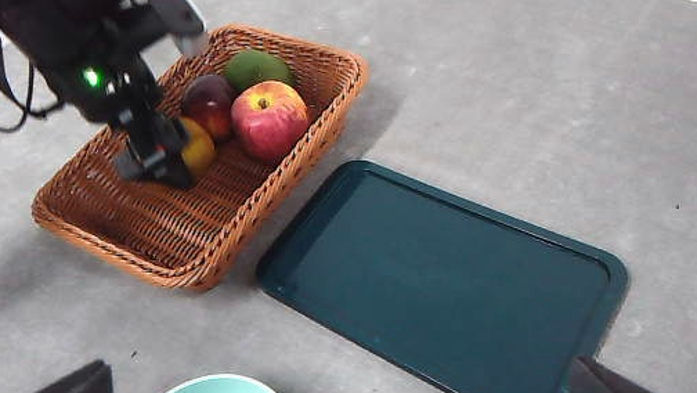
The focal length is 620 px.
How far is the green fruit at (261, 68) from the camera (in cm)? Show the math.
Actual span ≈ 6.5 cm
Edges: (223, 74), (287, 65)
Span in the image = √((287 - 223)² + (74 - 65)²) = 65 px
Depth = focal length · actual span / span in the image = 620 · 6.5 / 65 = 62.0 cm
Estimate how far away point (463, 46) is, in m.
0.68
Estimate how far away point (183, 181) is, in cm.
53.9
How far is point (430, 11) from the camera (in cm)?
72.9
